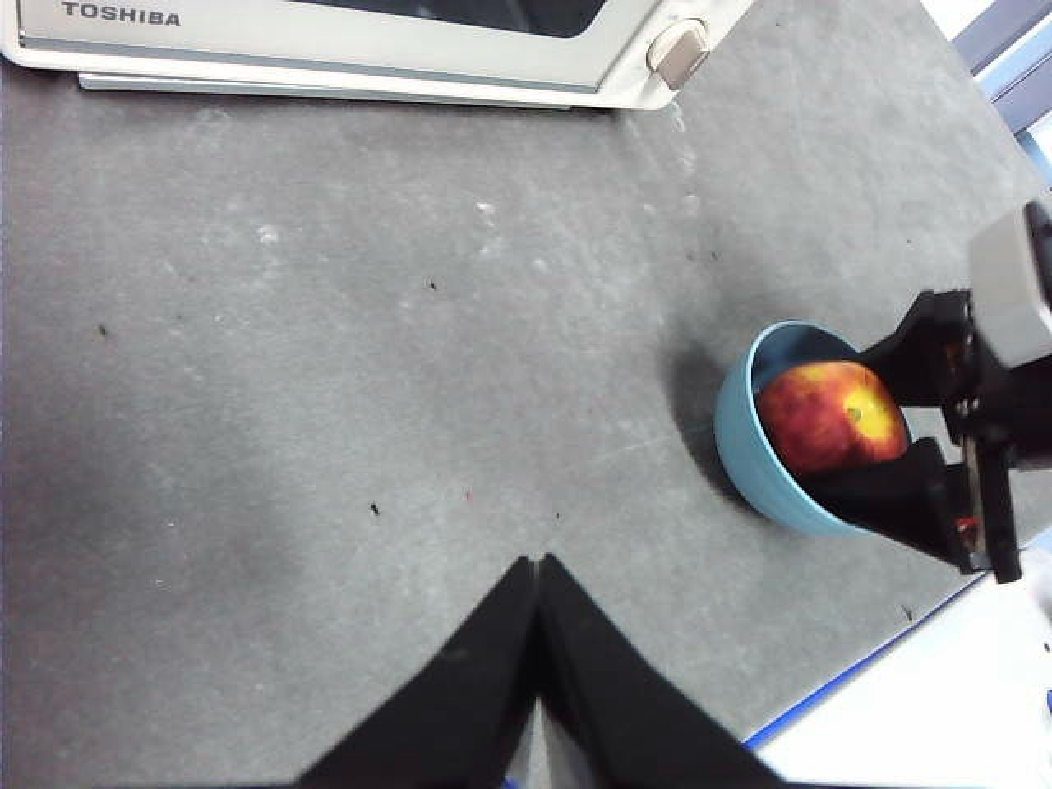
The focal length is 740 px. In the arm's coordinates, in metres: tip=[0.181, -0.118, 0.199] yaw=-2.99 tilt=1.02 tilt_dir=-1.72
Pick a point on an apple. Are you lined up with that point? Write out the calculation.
Apple: at (830, 418)
Where the gripper would land if it went straight down: (308, 752)
Gap right in the picture ≈ 0.216 m
Gap up in the picture ≈ 0.157 m
Picture right, in the arm's axes = (cos(yaw), sin(yaw)) = (cos(-2.99), sin(-2.99)) = (-0.989, -0.151)
Picture up, in the arm's axes = (-sin(yaw), cos(yaw)) = (0.151, -0.989)
Move = gap right × picture right + gap up × picture up = 0.216 × (-0.989, -0.151) + 0.157 × (0.151, -0.989) = (-0.190, -0.188) m
New position = tip + move = (0.181, -0.118) + (-0.190, -0.188) = (-0.009, -0.306) m
Length of the move = √((-0.190)² + (-0.188)²) = 0.267 m
Lined up (within 0.02 m)? 0.267 ≥ 0.02, so no
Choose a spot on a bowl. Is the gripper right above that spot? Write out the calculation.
Bowl: at (791, 344)
Where the gripper would land if it went straight down: (308, 752)
Gap right in the picture ≈ 0.225 m
Gap up in the picture ≈ 0.221 m
Picture right, in the arm's axes = (cos(yaw), sin(yaw)) = (cos(-2.99), sin(-2.99)) = (-0.989, -0.151)
Picture up, in the arm's axes = (-sin(yaw), cos(yaw)) = (0.151, -0.989)
Move = gap right × picture right + gap up × picture up = 0.225 × (-0.989, -0.151) + 0.221 × (0.151, -0.989) = (-0.189, -0.253) m
New position = tip + move = (0.181, -0.118) + (-0.189, -0.253) = (-0.008, -0.371) m
Length of the move = √((-0.189)² + (-0.253)²) = 0.316 m
Lined up (within 0.02 m)? 0.316 ≥ 0.02, so no
